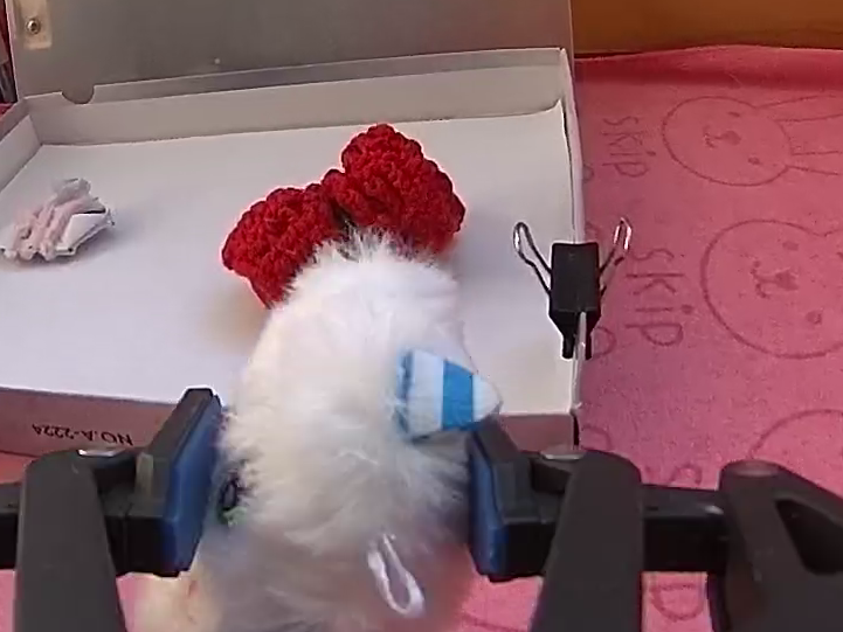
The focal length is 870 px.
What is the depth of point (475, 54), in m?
0.401
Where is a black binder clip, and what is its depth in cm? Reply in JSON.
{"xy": [577, 273], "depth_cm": 25.6}
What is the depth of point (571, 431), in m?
0.214
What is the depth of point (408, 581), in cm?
10.3
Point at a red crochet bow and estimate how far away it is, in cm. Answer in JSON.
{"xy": [388, 189], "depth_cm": 30.0}
